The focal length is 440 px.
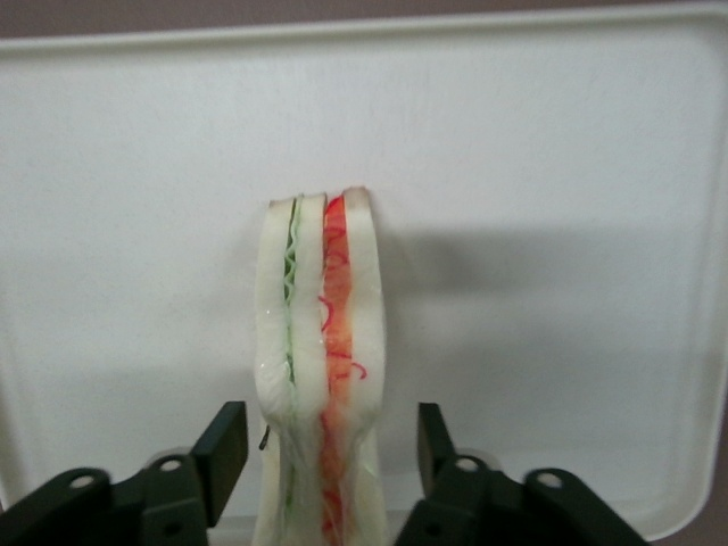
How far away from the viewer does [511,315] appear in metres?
0.22

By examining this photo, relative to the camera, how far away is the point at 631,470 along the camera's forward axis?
0.788 feet

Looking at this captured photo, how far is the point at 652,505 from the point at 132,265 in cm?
30.6

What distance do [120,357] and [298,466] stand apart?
0.13m

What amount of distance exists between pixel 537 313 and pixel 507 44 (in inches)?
4.88

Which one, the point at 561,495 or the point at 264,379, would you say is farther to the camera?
the point at 264,379

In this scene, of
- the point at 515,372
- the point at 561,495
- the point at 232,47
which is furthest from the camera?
the point at 515,372

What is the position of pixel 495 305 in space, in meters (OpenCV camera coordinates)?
(0.063, 0.013, 0.217)

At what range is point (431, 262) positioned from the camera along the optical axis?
21.2 centimetres

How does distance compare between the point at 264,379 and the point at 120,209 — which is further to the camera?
the point at 120,209

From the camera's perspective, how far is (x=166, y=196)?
205mm

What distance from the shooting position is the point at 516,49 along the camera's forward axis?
0.19 meters

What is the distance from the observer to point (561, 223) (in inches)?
8.18

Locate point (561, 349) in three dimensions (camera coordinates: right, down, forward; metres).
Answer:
(0.099, 0.036, 0.223)

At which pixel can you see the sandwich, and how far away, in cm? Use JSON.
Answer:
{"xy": [321, 342], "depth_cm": 15.8}

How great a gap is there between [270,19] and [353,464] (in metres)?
0.18

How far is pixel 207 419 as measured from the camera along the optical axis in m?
0.23

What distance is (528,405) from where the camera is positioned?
23.1 centimetres
